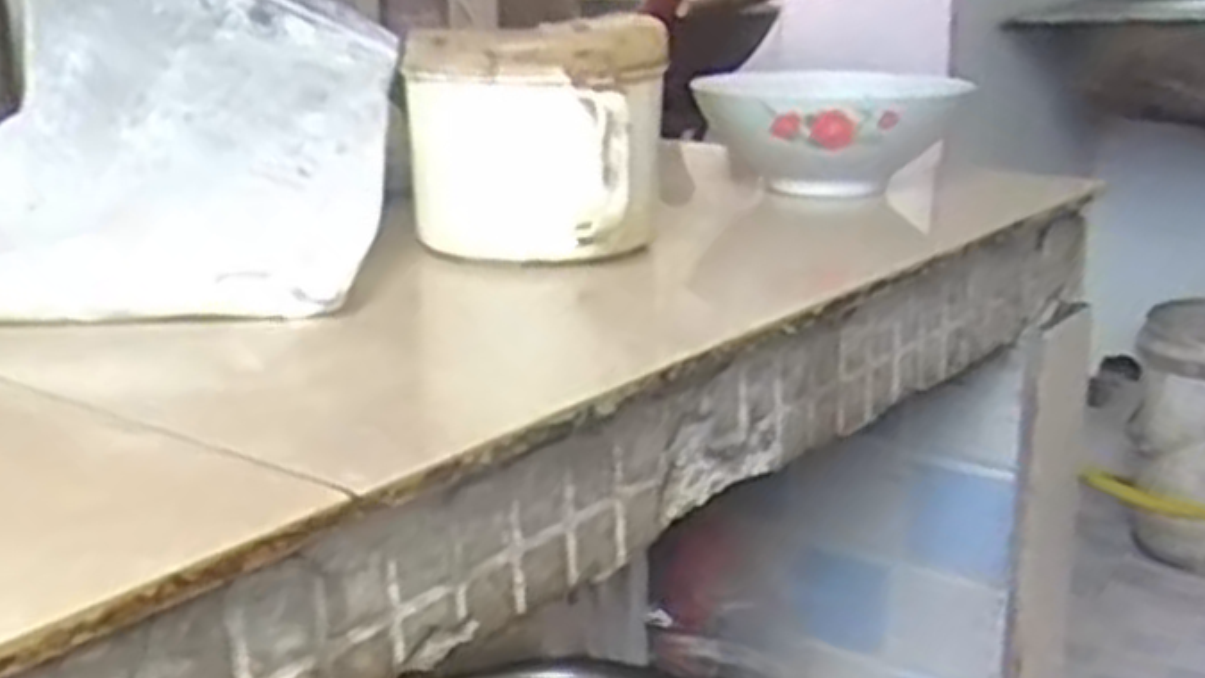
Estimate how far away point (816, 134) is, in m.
0.746
